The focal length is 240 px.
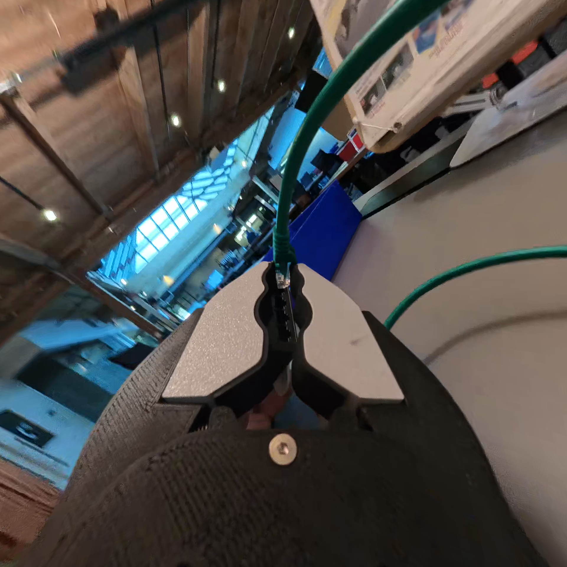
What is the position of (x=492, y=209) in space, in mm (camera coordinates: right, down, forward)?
(198, -70, 225)

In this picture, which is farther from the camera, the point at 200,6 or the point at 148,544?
the point at 200,6

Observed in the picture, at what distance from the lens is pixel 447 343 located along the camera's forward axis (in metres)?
0.168

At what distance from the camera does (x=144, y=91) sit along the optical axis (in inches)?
139.76

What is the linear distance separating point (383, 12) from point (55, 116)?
402.6 cm

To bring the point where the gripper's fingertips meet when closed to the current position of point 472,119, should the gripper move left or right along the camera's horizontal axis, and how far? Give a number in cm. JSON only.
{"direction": "right", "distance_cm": 33.1}

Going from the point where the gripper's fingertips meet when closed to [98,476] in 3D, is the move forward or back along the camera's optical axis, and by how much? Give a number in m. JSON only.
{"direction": "back", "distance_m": 0.096}

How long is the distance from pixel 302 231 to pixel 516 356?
32.6cm

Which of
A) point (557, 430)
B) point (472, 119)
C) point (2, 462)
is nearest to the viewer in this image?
point (557, 430)

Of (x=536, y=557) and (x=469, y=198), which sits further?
(x=469, y=198)

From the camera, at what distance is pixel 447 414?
2.37 inches

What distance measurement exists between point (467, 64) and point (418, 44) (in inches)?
2.87

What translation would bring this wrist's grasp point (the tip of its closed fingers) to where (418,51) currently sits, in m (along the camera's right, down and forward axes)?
(0.149, -0.248, 0.118)

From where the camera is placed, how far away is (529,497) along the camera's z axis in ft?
0.313

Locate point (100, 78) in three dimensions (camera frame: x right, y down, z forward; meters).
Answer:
(-2.201, -2.468, 2.862)

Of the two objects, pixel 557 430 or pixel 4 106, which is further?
pixel 4 106

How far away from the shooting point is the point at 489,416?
12.3cm

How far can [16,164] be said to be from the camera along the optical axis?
2766 mm

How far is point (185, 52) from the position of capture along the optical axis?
359.1cm

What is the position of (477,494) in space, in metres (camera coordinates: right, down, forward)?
(0.038, 0.042, 0.047)

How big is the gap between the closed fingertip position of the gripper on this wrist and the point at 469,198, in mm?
257

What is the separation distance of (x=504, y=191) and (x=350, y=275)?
0.201 meters

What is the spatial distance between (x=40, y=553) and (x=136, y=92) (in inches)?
173.19

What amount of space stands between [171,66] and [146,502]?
5.118 m

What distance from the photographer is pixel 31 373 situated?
4.201 m

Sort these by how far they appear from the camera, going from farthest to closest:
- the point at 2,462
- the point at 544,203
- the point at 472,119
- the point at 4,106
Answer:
the point at 4,106 > the point at 2,462 > the point at 472,119 > the point at 544,203

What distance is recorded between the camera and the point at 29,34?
2.067 m
